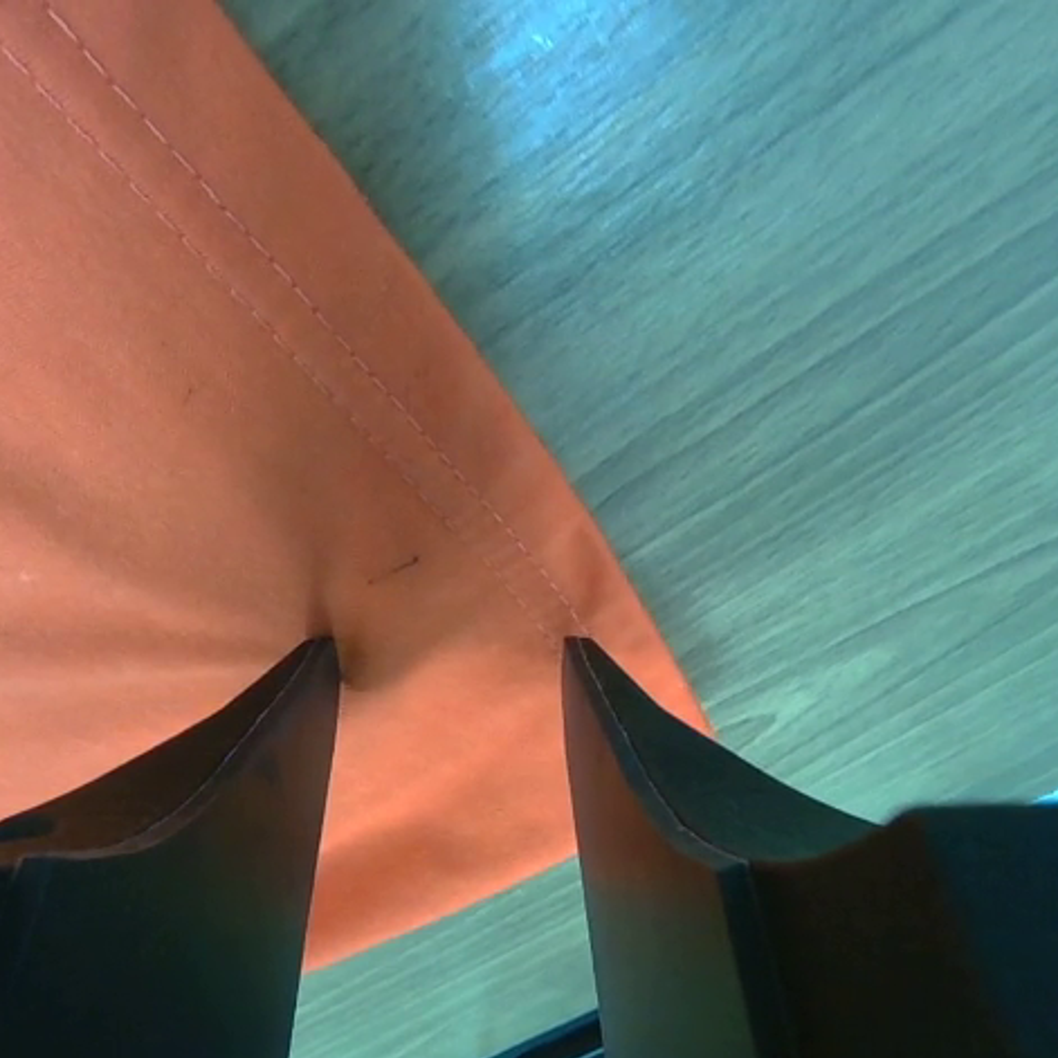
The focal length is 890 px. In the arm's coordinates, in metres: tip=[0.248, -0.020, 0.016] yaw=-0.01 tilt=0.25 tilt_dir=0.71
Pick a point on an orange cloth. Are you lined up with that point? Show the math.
Orange cloth: at (124, 416)
Spot straight below the gripper: (440, 634)
Offset right in the picture ≈ -0.040 m
Offset up in the picture ≈ 0.051 m
Picture right, in the arm's axes = (cos(yaw), sin(yaw)) = (cos(-0.01), sin(-0.01)) = (1.000, -0.010)
Picture up, in the arm's axes = (-sin(yaw), cos(yaw)) = (0.010, 1.000)
Move = offset right * picture right + offset up * picture up = -0.040 * (1.000, -0.010) + 0.051 * (0.010, 1.000) = (-0.039, 0.051) m
New position = tip + move = (0.248, -0.020) + (-0.039, 0.051) = (0.209, 0.031) m
Distance to move = sqrt((-0.039)^2 + 0.051^2) = 0.064 m
Lined up (within 0.02 m)? 0.064 >= 0.02, so no
